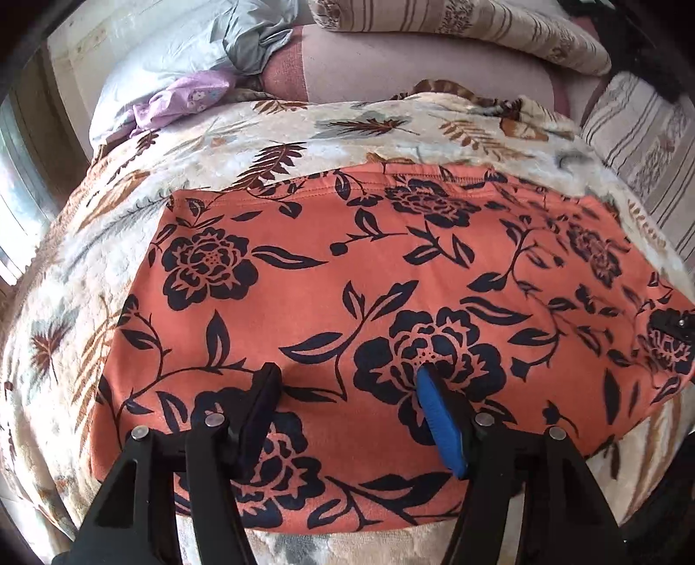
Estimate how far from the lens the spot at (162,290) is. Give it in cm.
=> The camera is separated from the spot at (162,290) by 14.8 centimeters.
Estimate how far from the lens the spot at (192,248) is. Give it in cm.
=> The camera is separated from the spot at (192,248) by 17.0 centimeters.
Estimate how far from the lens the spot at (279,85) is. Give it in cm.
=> The camera is separated from the spot at (279,85) by 41.9 centimeters.
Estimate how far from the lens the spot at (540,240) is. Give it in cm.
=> The camera is separated from the spot at (540,240) by 16.7 centimeters.
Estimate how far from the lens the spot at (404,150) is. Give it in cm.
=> The camera is separated from the spot at (404,150) by 28.5 centimeters.
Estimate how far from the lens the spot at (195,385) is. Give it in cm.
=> The camera is separated from the spot at (195,385) by 11.6 centimeters.
